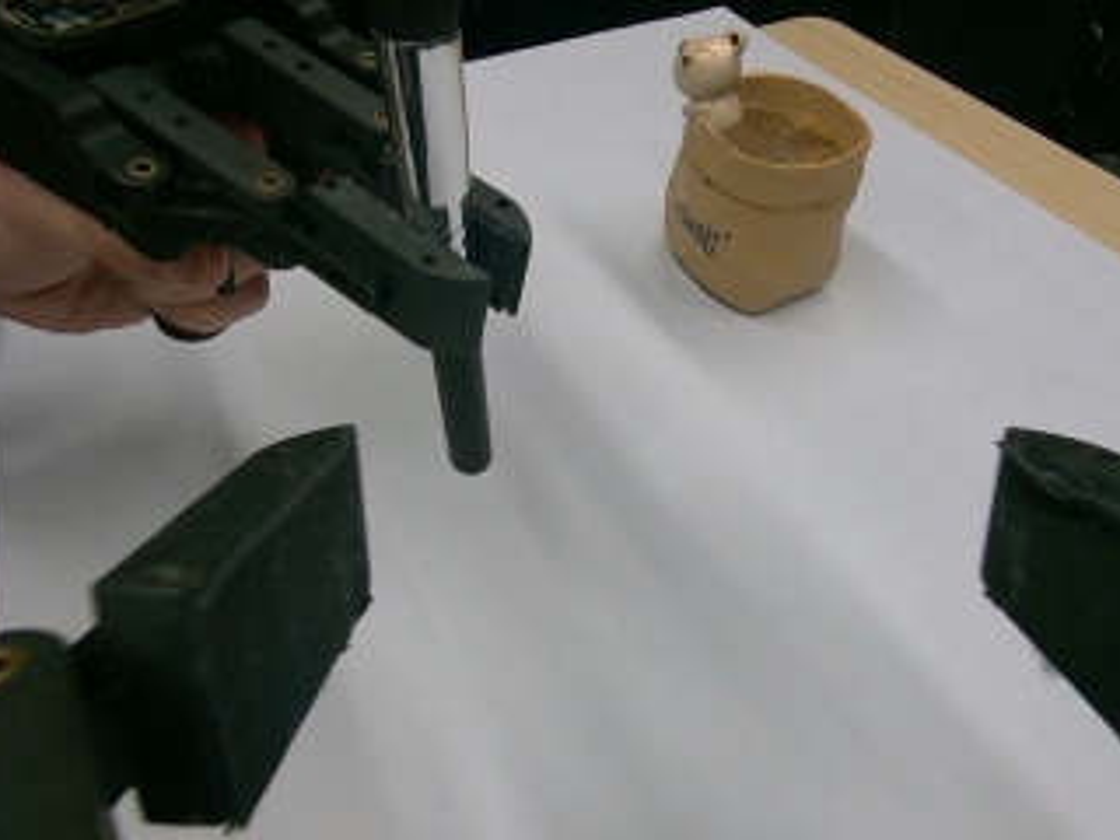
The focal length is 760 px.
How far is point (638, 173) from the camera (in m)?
0.417
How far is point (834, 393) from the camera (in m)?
0.313
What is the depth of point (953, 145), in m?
0.477
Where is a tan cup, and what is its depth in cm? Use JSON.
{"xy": [764, 180], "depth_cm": 29.1}
